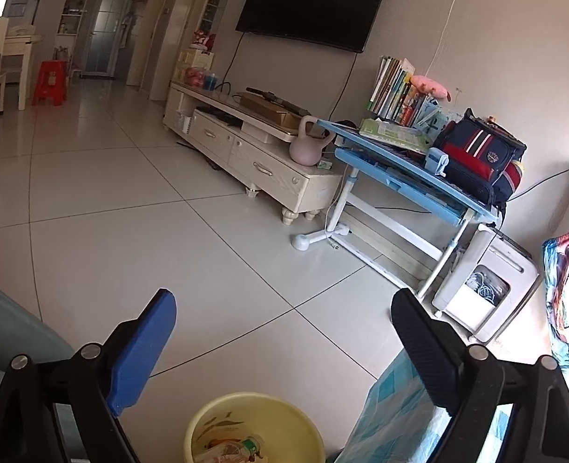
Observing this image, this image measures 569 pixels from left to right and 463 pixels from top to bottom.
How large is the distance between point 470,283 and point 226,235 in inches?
43.81

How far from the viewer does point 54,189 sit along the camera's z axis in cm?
104.4

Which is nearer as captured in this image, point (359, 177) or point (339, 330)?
point (339, 330)

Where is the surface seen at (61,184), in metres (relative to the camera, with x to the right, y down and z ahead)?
(-1.108, -0.213, 1.099)

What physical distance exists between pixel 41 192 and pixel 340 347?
57.06 inches

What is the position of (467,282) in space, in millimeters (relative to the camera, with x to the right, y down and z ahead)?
(806, 239, 1074)

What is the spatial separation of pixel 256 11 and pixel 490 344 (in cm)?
262.2

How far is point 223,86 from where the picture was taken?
7.278 feet

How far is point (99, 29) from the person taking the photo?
10.238 feet

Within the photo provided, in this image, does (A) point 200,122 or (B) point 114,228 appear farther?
(A) point 200,122

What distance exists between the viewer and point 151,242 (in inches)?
41.05

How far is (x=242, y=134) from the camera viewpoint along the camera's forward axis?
1.604 m

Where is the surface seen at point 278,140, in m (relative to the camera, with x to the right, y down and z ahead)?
(-0.035, -0.512, 1.573)

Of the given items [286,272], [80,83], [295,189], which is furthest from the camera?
[80,83]

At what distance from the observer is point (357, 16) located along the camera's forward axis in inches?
50.00

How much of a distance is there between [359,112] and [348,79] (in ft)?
0.696

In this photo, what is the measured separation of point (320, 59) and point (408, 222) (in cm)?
112.7

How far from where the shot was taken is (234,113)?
5.317 feet

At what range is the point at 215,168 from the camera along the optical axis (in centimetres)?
184.2

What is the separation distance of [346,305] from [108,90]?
13.040ft

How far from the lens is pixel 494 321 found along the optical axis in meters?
0.988

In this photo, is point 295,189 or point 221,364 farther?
point 295,189

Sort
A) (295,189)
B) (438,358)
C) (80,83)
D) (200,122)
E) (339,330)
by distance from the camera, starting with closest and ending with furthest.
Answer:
1. (438,358)
2. (339,330)
3. (295,189)
4. (200,122)
5. (80,83)
